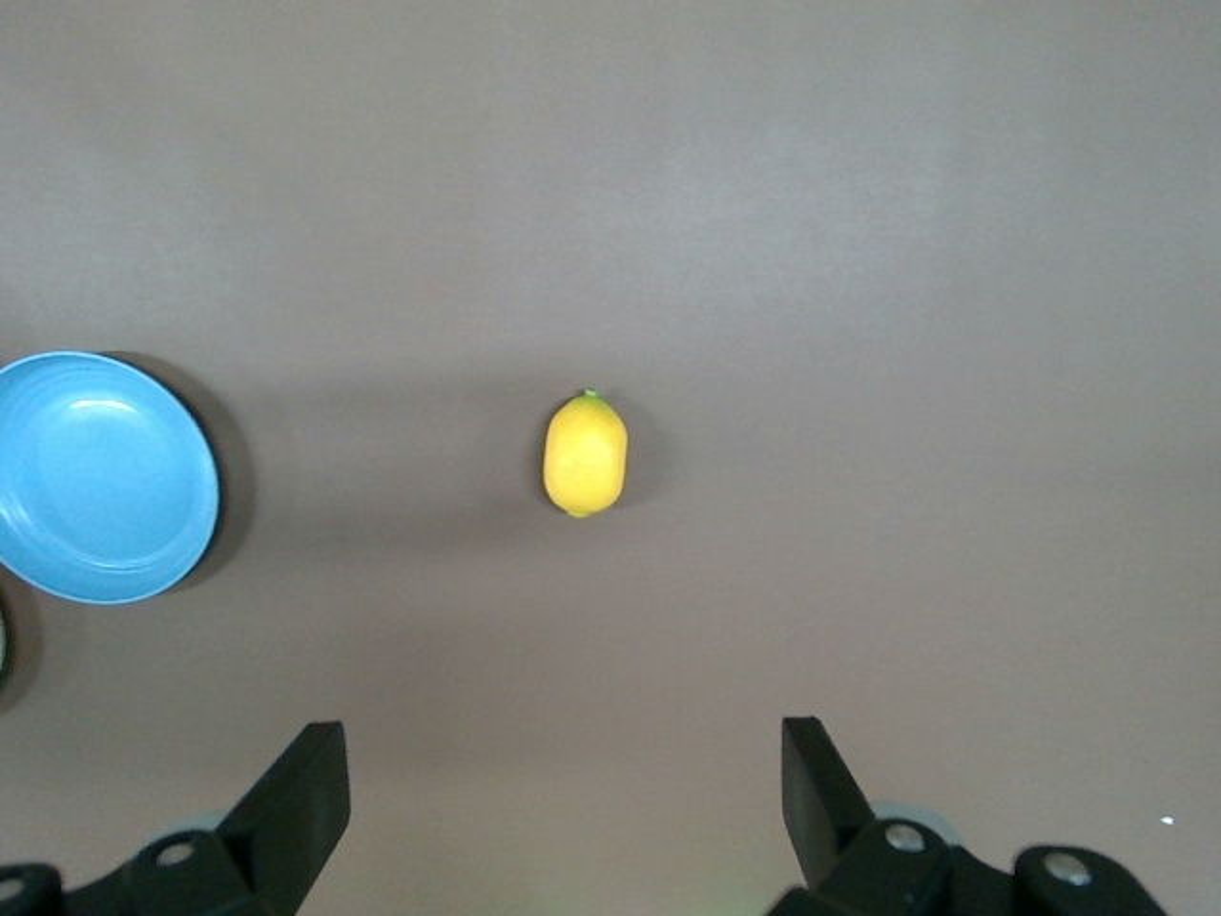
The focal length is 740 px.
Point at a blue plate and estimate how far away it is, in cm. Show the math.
Pixel: (107, 466)
Edges: (109, 357), (109, 602)
Apparent size = 602 - 357 = 245 px
Physical size: about 19.5 cm
Distance = focal length * physical size / apparent size = 740 * 19.5 / 245 = 58.9 cm
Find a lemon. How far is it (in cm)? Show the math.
Pixel: (586, 434)
Edges: (585, 392), (585, 516)
Apparent size = 516 - 392 = 124 px
Physical size: about 9.0 cm
Distance = focal length * physical size / apparent size = 740 * 9.0 / 124 = 53.7 cm
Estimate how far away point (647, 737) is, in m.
0.627
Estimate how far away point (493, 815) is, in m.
0.647
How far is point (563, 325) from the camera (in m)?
0.551
